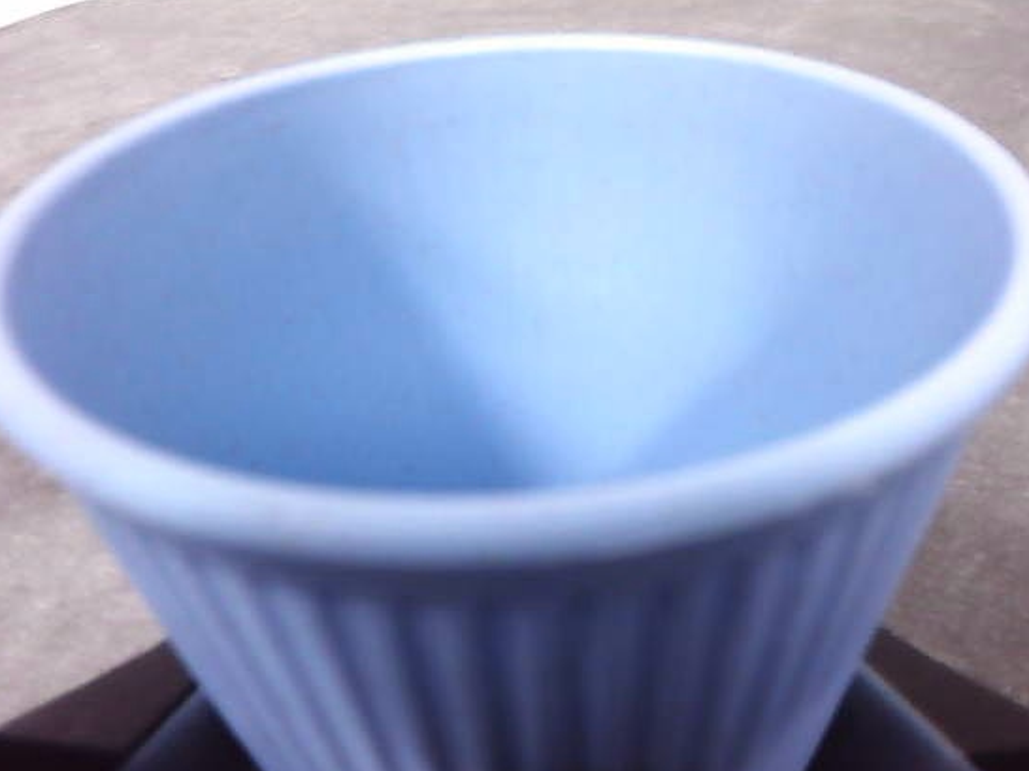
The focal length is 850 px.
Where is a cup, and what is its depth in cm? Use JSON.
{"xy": [502, 340], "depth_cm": 11.4}
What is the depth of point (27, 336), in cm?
6.3
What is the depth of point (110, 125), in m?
0.479
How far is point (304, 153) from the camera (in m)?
0.096
